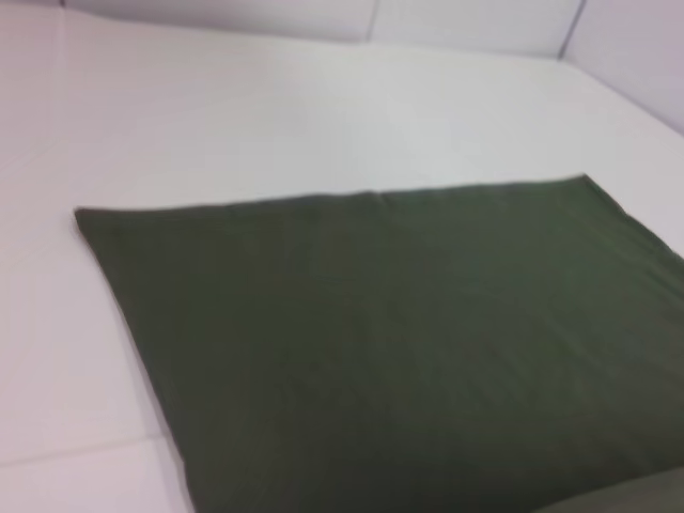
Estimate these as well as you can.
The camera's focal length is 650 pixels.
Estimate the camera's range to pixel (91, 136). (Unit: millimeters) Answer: Somewhere near 535 millimeters.
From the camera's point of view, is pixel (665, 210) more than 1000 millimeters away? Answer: No
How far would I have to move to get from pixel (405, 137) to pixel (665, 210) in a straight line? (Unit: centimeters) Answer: Best guess: 28.6 centimeters.
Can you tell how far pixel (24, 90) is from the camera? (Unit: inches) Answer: The camera is 22.5 inches from pixel (24, 90).
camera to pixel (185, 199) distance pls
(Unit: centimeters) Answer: Looks like 49.4 centimeters.
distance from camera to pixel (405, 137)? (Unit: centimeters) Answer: 68.8 centimeters.
